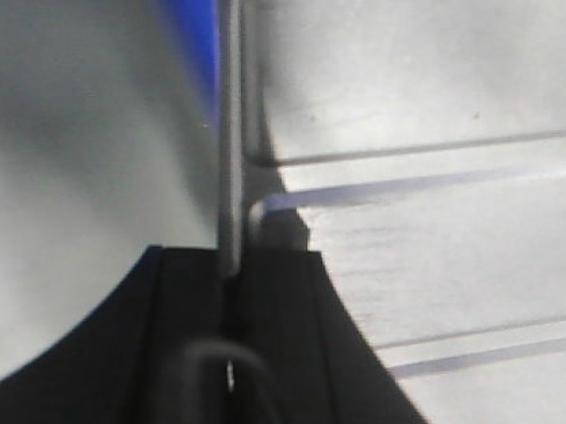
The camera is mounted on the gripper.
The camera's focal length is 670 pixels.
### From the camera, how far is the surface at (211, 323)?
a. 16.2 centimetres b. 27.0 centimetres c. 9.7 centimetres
c.

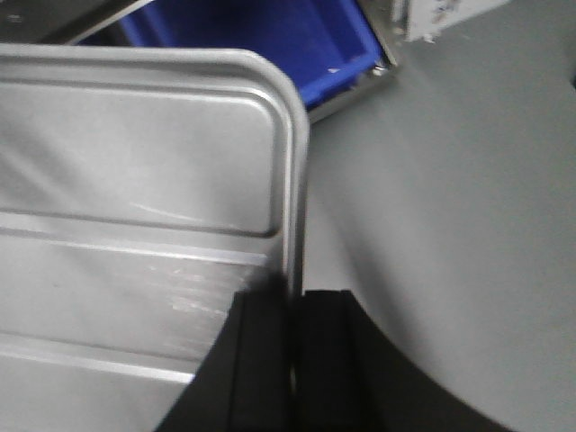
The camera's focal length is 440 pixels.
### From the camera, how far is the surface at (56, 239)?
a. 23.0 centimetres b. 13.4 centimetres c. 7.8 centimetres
b.

